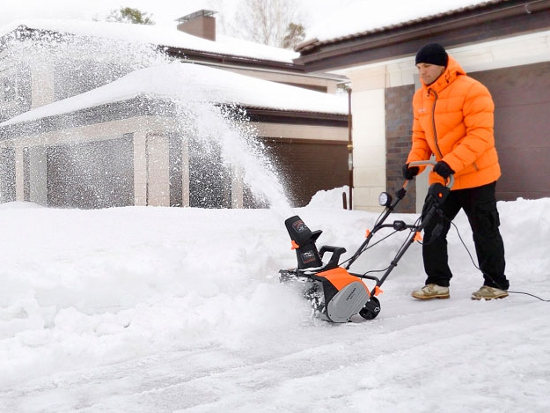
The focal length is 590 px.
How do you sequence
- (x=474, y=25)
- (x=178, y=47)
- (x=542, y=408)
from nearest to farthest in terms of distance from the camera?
1. (x=542, y=408)
2. (x=474, y=25)
3. (x=178, y=47)

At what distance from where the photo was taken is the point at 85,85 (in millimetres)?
20131

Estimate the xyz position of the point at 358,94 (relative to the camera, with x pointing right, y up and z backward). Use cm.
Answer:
(157, 210, -1108)

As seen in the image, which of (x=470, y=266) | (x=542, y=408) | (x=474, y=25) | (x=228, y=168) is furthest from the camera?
(x=228, y=168)

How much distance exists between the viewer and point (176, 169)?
568 inches

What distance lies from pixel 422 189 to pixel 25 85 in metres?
16.8

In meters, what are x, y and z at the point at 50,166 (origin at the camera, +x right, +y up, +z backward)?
(-7.47, 1.32, -19.51)

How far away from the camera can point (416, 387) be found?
9.17 feet

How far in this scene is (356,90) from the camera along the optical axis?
11.1 meters

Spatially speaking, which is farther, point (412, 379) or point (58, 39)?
point (58, 39)

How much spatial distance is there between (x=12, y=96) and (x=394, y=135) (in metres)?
17.0

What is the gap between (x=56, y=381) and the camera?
2.99 metres

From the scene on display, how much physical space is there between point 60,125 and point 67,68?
4.56m

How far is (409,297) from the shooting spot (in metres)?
5.08

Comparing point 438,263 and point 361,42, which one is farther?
point 361,42

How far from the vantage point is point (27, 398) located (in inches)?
109

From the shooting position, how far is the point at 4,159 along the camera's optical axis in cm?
2231

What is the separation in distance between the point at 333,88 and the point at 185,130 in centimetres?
1178

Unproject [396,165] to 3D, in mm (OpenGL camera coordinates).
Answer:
(2143, 730, -10407)

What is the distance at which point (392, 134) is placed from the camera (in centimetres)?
1050

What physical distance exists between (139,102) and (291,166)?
491 cm

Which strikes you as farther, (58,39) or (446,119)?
(58,39)

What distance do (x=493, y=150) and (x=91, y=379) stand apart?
141 inches
